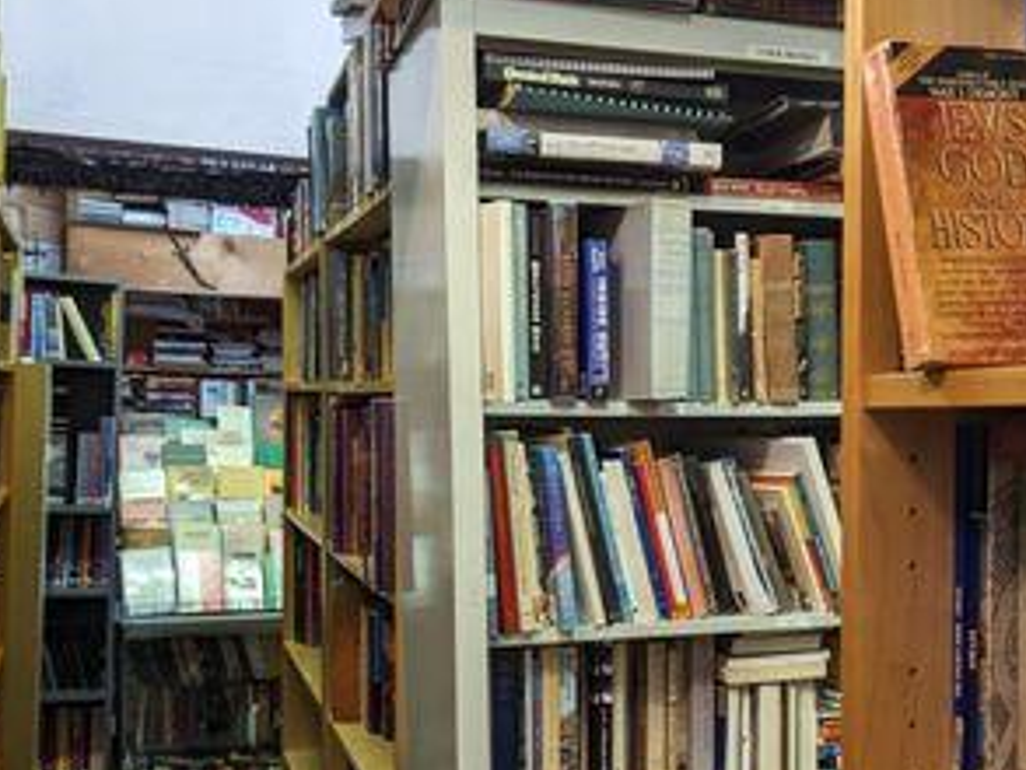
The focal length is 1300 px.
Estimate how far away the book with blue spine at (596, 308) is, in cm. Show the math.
Opposite edges: (596, 236), (596, 398)
Real size ≈ 22.3 cm
Size in pixels = 398 - 236 = 162 px
Depth = focal length × real size / size in pixels = 1300 × 22.3 / 162 = 179.0 cm
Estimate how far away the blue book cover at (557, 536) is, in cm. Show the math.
Opposite edges: (545, 444), (566, 629)
Real size ≈ 25.4 cm
Size in pixels = √((566 - 545)² + (629 - 444)²) = 186 px
Depth = focal length × real size / size in pixels = 1300 × 25.4 / 186 = 177.5 cm
